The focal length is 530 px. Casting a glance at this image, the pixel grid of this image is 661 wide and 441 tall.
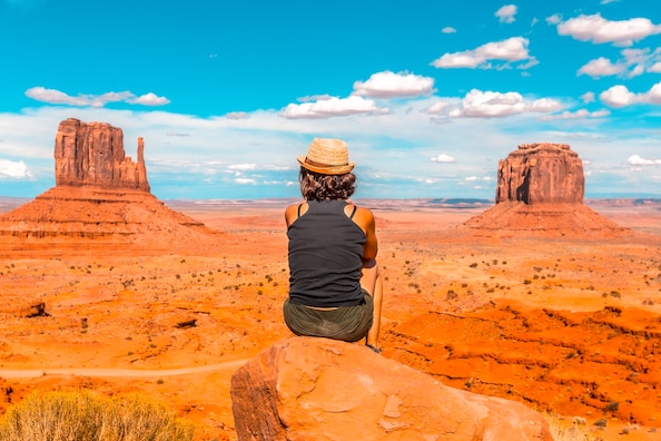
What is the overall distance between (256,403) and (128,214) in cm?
7985

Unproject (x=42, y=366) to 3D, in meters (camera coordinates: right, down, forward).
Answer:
(-10.60, 5.39, 19.42)

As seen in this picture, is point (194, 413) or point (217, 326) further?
point (217, 326)

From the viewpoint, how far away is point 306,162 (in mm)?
4729

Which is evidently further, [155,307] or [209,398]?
[155,307]

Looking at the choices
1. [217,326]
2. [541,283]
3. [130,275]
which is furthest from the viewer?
[130,275]

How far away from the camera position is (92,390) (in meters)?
14.4

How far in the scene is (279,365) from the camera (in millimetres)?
4303

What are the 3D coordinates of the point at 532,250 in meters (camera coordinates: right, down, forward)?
(27.68, 4.05, 71.99)

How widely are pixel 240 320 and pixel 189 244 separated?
53.1 meters

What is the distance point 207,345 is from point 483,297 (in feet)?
58.8

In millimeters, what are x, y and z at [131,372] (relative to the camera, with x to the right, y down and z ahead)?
(-7230, 5532, 19169)

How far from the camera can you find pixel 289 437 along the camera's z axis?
414 cm

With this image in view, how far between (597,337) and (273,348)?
16.6m

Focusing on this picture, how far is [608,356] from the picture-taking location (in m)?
16.1

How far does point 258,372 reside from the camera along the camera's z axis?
450cm

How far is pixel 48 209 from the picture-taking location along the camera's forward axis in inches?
2896

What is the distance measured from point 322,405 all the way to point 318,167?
1.99 metres

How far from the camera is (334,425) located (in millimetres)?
4108

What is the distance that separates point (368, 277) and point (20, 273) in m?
53.8

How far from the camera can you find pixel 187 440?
27.4 ft

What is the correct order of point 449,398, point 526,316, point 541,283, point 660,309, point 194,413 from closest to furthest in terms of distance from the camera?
point 449,398, point 194,413, point 526,316, point 660,309, point 541,283

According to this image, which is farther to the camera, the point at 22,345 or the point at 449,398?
the point at 22,345
